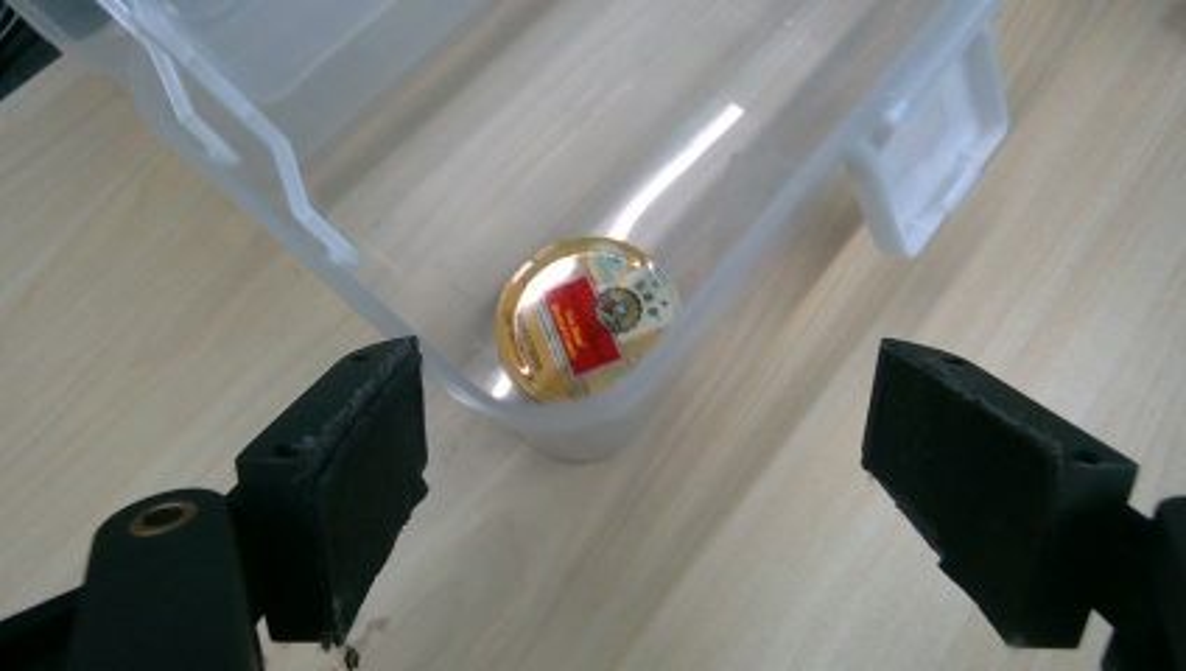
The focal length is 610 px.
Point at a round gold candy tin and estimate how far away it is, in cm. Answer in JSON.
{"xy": [591, 300], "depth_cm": 22.6}
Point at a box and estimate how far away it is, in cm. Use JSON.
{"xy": [443, 135], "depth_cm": 28.7}
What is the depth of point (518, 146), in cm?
28.2
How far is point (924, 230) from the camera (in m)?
0.199
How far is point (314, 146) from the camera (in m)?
0.289
